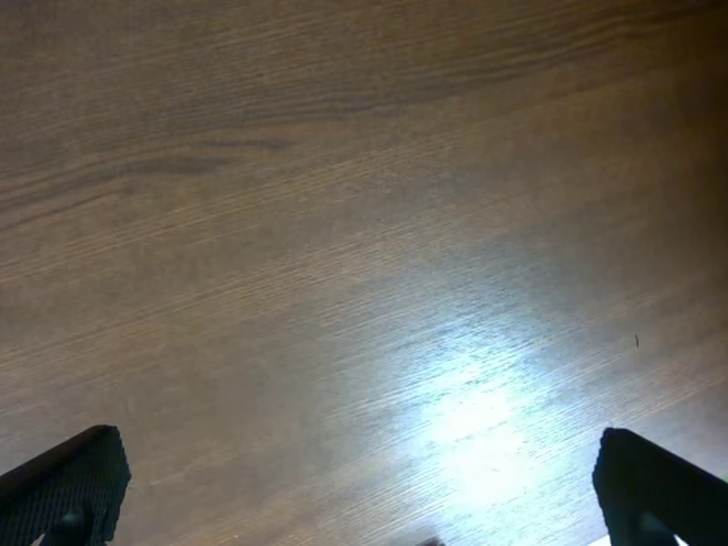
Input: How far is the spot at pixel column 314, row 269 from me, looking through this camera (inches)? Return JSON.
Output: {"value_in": 12.8}
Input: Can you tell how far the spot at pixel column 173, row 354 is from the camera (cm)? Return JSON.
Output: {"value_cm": 30.9}
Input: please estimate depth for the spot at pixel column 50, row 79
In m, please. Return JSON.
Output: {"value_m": 0.270}
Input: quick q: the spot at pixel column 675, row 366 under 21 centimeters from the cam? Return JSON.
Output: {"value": false}
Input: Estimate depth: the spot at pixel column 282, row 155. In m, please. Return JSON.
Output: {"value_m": 0.308}
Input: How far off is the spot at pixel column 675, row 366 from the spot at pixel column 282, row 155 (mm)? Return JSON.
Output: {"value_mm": 366}
